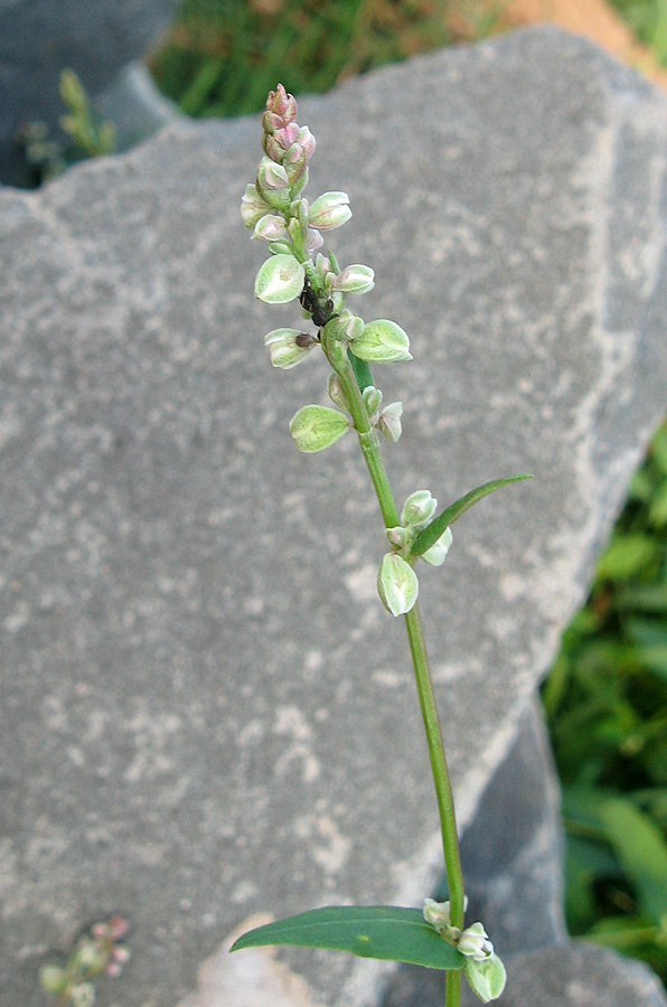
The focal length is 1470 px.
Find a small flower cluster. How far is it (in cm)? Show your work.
Position in the image: (330, 321)
Edges: (272, 93), (411, 608)
Span in the image = sqrt((411 - 272)^2 + (608 - 93)^2) = 533 px
True span ≈ 3.8 cm
Depth = focal length * true span / span in the image = 1470 * 3.8 / 533 = 10.5 cm
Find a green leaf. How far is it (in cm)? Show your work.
Position in the image: (362, 934)
Edges: (243, 934), (462, 957)
Span in the image = sqrt((462 - 243)^2 + (957 - 934)^2) = 220 px
True span ≈ 1.7 cm
Depth = focal length * true span / span in the image = 1470 * 1.7 / 220 = 11.4 cm
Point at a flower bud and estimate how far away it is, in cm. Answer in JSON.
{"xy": [396, 584], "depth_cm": 11.0}
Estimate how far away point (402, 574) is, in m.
0.110
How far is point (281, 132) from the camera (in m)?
0.101
